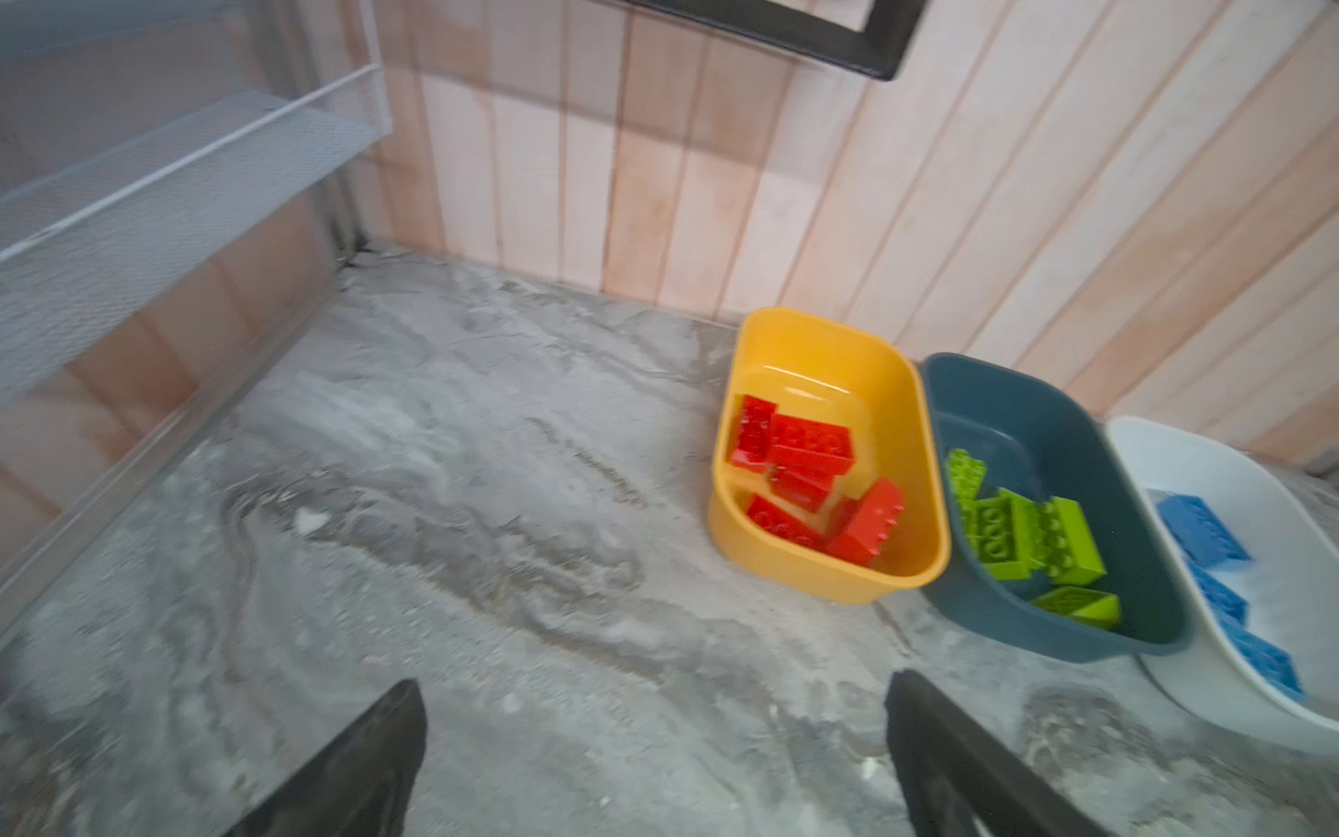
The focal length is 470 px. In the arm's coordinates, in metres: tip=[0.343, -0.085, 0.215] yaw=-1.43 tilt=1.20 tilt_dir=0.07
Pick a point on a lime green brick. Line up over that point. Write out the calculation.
Lime green brick: at (1085, 605)
Spot straight below the gripper: (591, 802)
Offset right in the picture ≈ 0.343 m
Offset up in the picture ≈ 0.107 m
Picture right, in the arm's axes = (cos(yaw), sin(yaw)) = (cos(-1.43), sin(-1.43)) = (0.140, -0.990)
Picture up, in the arm's axes = (-sin(yaw), cos(yaw)) = (0.990, 0.140)
Move = offset right · picture right + offset up · picture up = 0.343 · (0.140, -0.990) + 0.107 · (0.990, 0.140) = (0.154, -0.325) m
Goal = tip + move = (0.343, -0.085) + (0.154, -0.325) = (0.497, -0.410) m
Length of the move = √(0.154² + (-0.325)²) = 0.360 m
Lined up before the move (within 0.02 m)? 0.360 ≥ 0.02, so no
